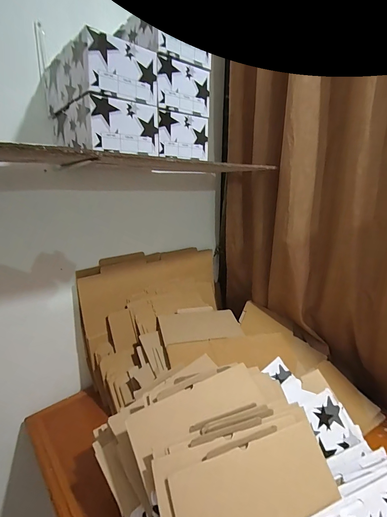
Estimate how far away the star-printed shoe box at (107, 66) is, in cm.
64.6
